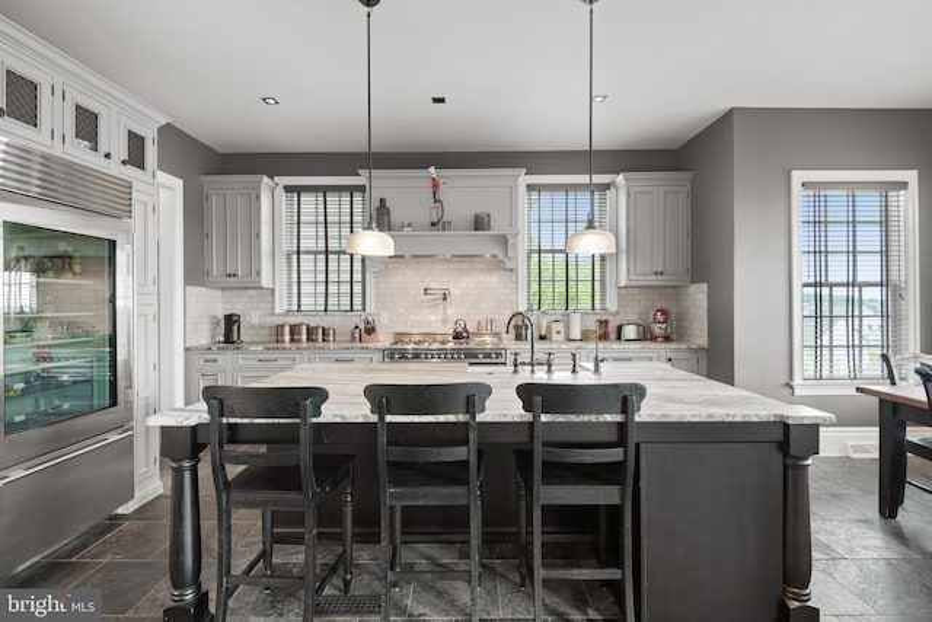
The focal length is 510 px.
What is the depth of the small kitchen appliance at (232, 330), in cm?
518.0
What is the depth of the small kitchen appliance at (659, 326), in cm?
532.0
